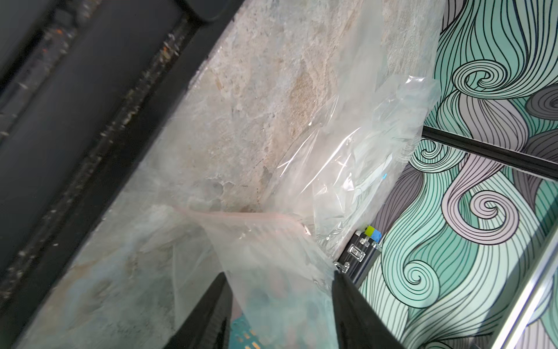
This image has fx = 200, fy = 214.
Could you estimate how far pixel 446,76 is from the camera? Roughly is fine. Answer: 52 centimetres
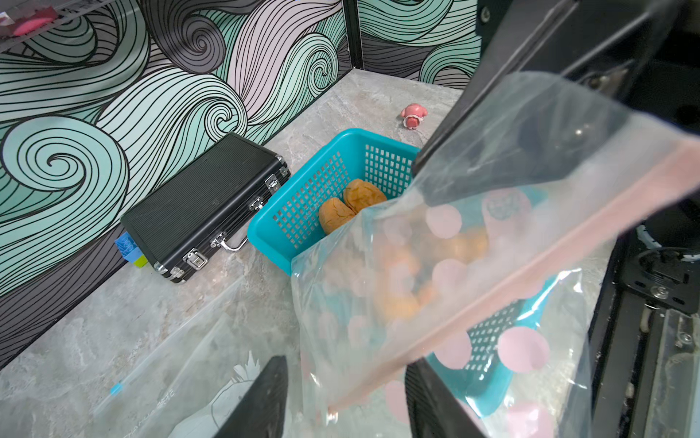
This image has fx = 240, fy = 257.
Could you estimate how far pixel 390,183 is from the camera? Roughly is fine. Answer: 46 centimetres
